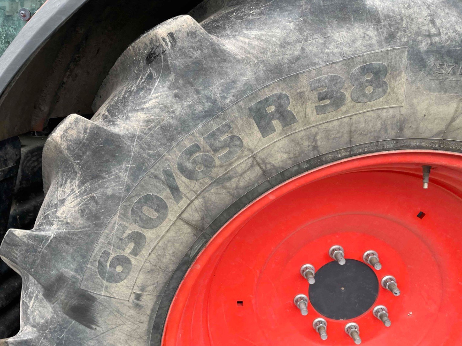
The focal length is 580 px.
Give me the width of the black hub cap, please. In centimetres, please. 20 cm wide.
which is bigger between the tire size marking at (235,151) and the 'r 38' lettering Looks like the tire size marking.
